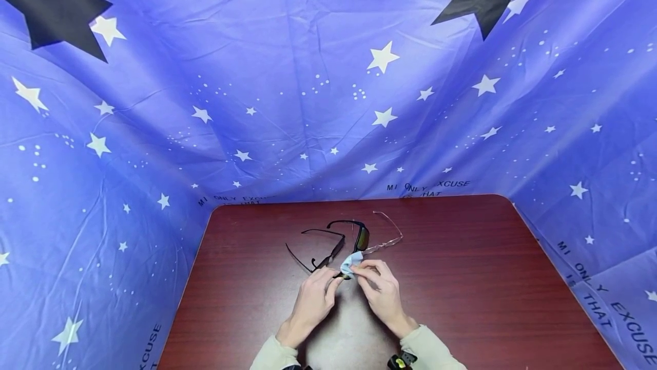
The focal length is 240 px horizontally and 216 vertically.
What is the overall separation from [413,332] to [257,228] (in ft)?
1.684

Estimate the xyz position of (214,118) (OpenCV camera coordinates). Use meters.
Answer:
(-0.227, -0.157, 0.517)

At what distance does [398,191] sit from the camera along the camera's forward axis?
80.7 centimetres

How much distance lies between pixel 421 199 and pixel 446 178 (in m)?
0.135

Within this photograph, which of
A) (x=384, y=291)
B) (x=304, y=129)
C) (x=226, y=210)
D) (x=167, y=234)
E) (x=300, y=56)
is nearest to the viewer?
(x=300, y=56)

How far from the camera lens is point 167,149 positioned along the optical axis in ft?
1.883

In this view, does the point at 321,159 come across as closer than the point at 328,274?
No

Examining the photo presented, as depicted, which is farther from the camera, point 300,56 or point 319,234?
point 319,234

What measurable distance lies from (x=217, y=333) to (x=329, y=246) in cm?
36.7

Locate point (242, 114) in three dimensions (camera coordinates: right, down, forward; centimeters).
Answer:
(-15.7, -15.8, 48.9)

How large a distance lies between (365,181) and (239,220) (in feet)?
1.422

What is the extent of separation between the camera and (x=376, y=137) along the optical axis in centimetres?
55.1

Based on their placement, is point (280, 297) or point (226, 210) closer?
point (280, 297)

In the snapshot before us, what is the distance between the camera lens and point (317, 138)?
1.839ft

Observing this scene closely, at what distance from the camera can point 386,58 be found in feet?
1.381

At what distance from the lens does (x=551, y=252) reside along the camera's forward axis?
645mm

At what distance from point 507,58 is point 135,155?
2.617 feet

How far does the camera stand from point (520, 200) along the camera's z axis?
0.749 m

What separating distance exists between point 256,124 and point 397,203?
554 mm

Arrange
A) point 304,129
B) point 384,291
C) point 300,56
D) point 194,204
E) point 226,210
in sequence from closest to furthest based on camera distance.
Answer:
point 300,56 → point 384,291 → point 304,129 → point 194,204 → point 226,210

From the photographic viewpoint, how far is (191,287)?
661 mm

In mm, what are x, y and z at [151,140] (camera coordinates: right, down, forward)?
(-379, -110, 541)

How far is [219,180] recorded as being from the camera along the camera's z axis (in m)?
0.713
